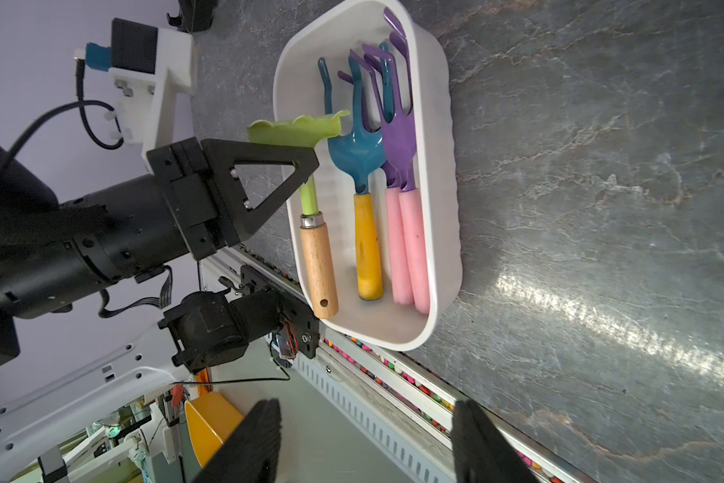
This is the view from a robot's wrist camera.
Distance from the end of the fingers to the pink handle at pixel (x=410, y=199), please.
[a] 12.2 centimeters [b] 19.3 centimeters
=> b
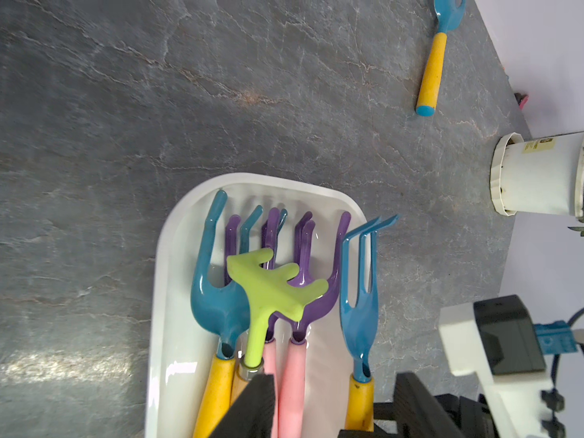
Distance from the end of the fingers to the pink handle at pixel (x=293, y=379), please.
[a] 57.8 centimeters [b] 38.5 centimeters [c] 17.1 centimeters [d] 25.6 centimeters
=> c
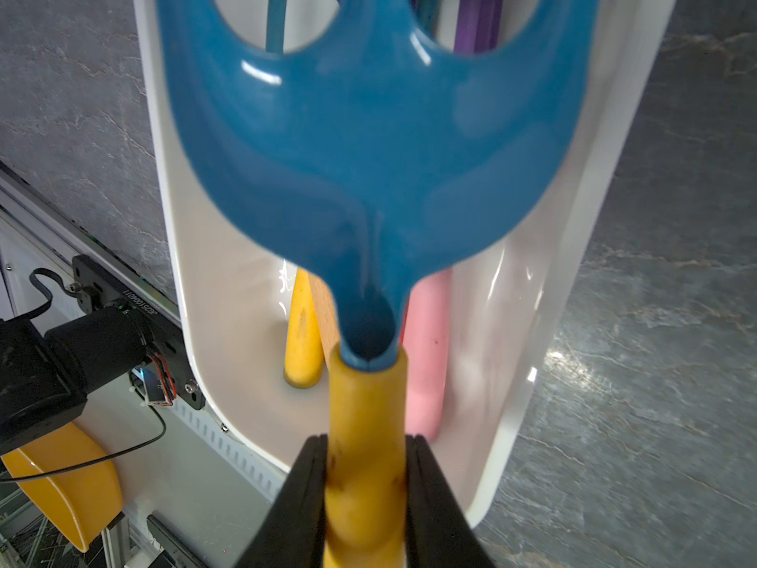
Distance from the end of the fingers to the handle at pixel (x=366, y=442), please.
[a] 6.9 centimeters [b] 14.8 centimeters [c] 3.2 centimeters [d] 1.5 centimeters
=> c
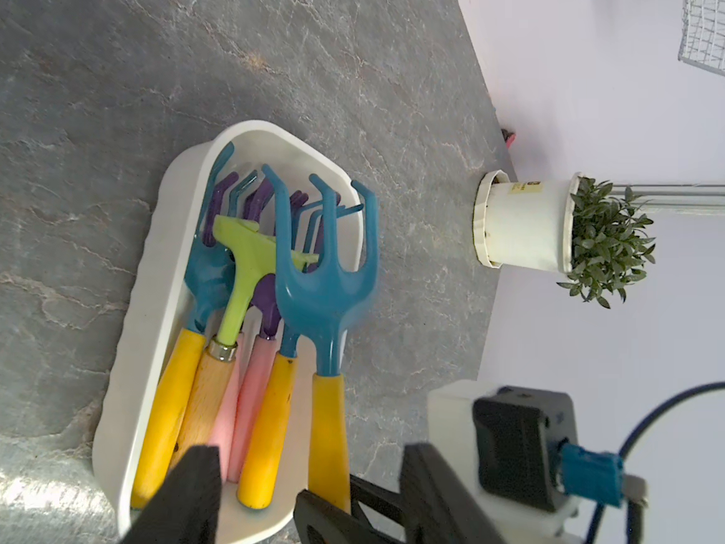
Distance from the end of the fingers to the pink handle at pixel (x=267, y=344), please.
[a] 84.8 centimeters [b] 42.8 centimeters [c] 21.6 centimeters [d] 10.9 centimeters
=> c
